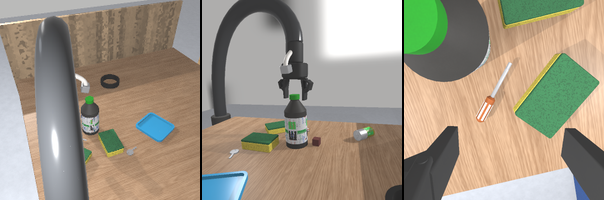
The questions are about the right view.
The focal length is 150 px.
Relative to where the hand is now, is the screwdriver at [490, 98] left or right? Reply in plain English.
It's left for the screwdriver at [490, 98].
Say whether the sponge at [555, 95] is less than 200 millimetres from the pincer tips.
yep
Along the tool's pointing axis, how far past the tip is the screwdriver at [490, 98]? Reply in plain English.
Approximately 113 millimetres.
